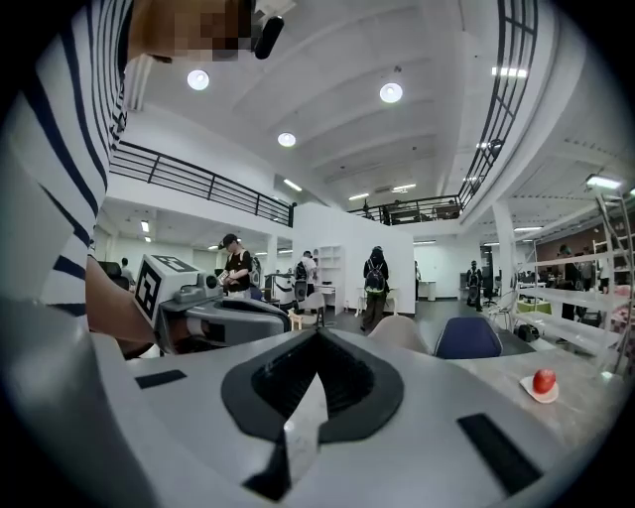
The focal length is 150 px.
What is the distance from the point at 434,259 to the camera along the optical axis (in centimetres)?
448.1

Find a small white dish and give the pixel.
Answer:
(542, 397)

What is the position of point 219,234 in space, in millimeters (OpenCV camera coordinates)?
(-3435, -729, 4644)

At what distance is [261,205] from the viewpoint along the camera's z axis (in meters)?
4.369

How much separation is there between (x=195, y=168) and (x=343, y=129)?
4.531 m

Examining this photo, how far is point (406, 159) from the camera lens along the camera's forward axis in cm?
492.0

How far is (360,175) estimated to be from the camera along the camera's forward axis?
624.3 centimetres

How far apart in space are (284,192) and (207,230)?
3.874m

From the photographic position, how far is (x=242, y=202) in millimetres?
3964

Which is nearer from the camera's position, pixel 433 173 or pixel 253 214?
pixel 253 214

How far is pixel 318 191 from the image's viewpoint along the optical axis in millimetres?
6558

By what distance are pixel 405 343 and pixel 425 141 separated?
6.456 meters

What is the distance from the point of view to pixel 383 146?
4529mm

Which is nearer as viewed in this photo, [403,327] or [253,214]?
[403,327]

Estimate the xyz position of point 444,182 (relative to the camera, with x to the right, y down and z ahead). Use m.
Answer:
(4.933, -2.863, 4.433)

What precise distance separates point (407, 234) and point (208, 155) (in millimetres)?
5499

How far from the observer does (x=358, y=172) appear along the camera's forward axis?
599.8cm

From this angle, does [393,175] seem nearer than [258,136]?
No
